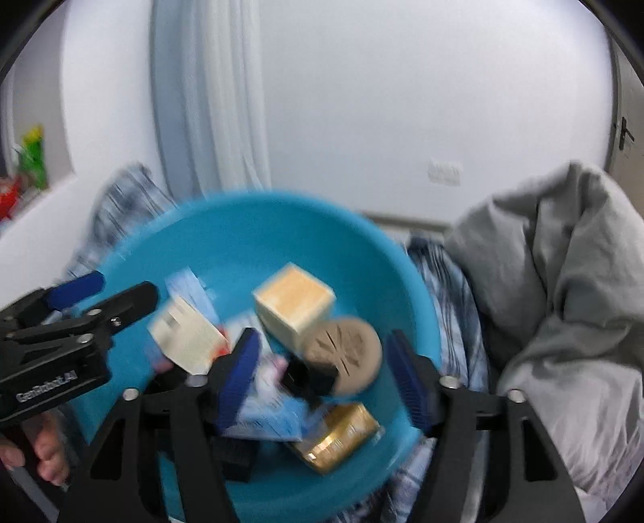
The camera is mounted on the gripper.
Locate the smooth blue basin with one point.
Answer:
(258, 229)
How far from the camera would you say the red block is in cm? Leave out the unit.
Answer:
Not in the image
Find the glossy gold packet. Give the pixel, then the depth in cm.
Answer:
(336, 439), 12.6cm
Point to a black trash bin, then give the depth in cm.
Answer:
Not in this picture
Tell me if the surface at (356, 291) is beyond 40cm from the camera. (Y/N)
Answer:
N
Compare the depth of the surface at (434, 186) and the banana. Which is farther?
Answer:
Not in frame
